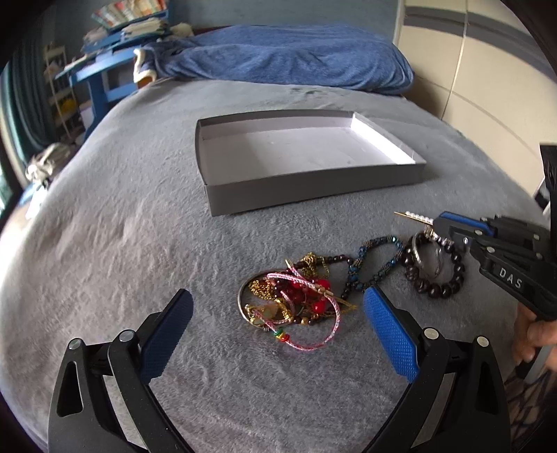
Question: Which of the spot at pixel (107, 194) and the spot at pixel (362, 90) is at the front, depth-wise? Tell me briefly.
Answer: Looks like the spot at pixel (107, 194).

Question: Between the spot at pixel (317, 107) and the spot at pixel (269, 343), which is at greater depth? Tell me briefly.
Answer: The spot at pixel (317, 107) is the more distant one.

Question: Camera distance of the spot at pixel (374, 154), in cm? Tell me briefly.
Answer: 30.4cm.

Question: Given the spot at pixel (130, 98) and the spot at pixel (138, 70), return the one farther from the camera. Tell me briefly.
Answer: The spot at pixel (138, 70) is the more distant one.

